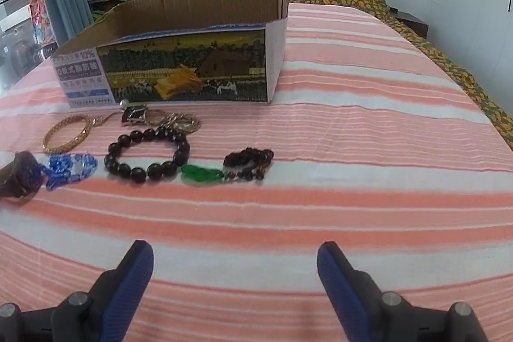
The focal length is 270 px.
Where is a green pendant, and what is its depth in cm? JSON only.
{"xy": [198, 174], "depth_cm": 20.3}
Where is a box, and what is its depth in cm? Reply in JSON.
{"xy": [193, 43], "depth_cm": 23.4}
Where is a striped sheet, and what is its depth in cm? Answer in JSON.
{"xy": [388, 165], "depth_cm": 19.8}
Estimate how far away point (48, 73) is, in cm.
44.8
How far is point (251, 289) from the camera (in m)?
0.141
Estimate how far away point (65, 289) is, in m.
0.141
